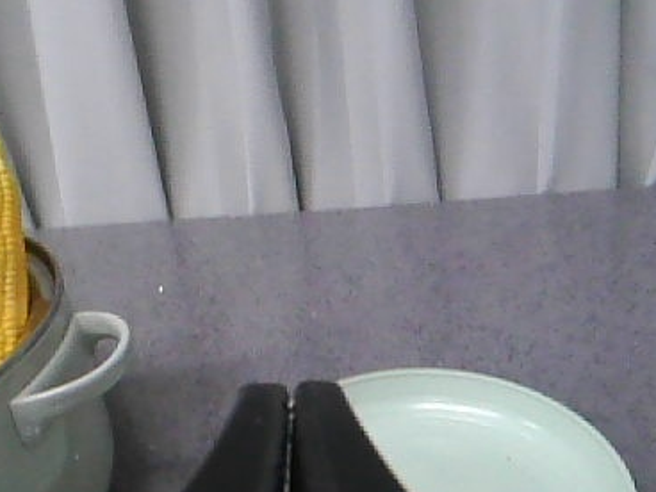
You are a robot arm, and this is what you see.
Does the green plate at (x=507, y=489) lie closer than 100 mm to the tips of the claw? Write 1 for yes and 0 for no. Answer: 0
